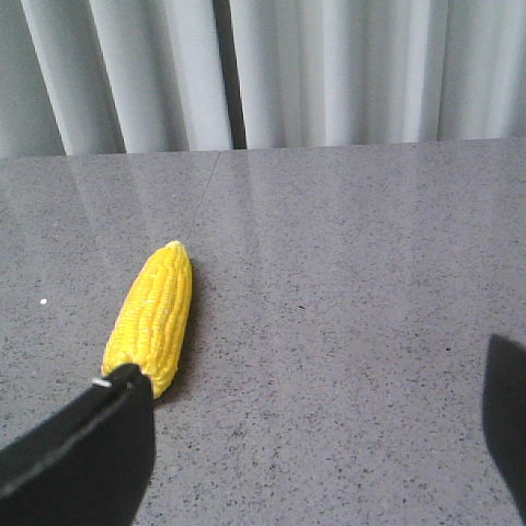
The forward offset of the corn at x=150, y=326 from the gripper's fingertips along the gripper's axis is 237 millimetres.
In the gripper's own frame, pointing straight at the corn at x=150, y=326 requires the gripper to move down.
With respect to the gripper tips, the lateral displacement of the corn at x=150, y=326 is 117 millimetres to the left.
